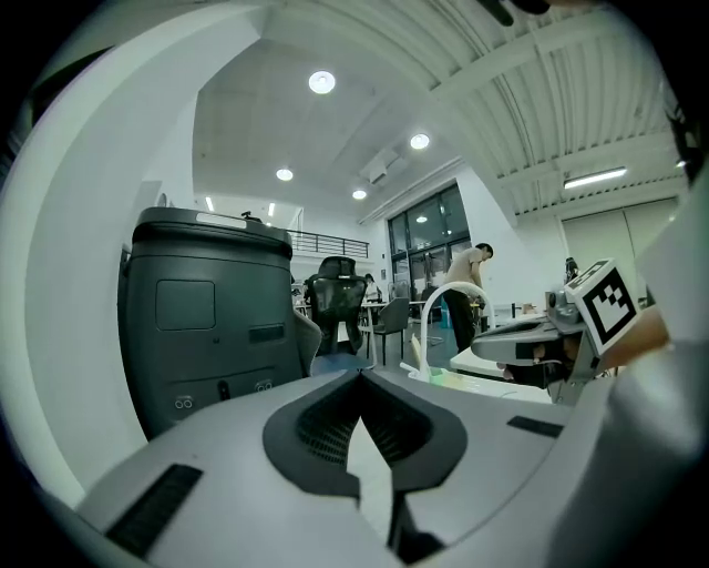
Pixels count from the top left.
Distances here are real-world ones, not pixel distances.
From pixel (x=293, y=182) to pixel (x=432, y=159) it is 4.7 metres.
A straight line from pixel (x=441, y=183) to pixel (x=383, y=337) would be 5.1 metres long.
The image puts pixel (x=383, y=337) at a depth of 1.9 metres.
Pixel (x=432, y=159) appears at a camera distance of 4.2 metres.
From where the picture was taken, pixel (x=293, y=182) is about 5.2 metres away.
The nearer to the camera, of pixel (x=304, y=355) and pixel (x=441, y=183), is pixel (x=304, y=355).
From the camera's viewpoint, the closer of pixel (x=491, y=158) and pixel (x=249, y=185) is pixel (x=491, y=158).
